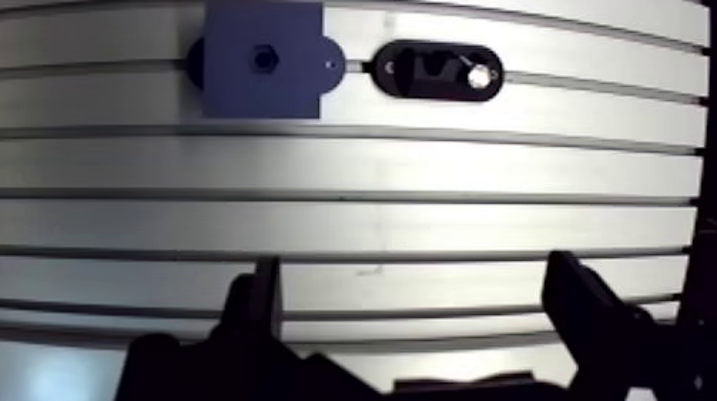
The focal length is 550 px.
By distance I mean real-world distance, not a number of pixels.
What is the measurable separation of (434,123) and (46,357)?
0.383m

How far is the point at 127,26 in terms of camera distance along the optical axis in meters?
0.377

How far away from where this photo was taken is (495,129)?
0.432 meters

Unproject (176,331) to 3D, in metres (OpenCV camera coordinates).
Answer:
(-0.152, 0.110, 0.431)

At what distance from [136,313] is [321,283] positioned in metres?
0.159

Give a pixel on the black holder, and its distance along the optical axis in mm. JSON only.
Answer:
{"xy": [436, 72], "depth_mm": 381}

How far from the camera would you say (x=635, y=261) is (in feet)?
1.566

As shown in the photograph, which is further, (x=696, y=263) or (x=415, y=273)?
(x=696, y=263)

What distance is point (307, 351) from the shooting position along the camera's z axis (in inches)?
17.63

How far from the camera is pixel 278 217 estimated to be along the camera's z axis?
0.423m

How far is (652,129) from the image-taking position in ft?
1.484

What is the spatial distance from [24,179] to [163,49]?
15.8 centimetres

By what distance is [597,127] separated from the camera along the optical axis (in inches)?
17.51

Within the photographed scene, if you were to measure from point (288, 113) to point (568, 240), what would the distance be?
0.906 ft

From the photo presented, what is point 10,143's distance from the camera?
14.95 inches

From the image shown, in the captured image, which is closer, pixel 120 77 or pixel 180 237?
pixel 120 77

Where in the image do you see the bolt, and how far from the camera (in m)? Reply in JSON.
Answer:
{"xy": [479, 73], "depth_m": 0.368}

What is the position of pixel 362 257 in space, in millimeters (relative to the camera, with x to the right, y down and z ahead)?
(4, 46, 442)

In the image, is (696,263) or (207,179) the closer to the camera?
(207,179)
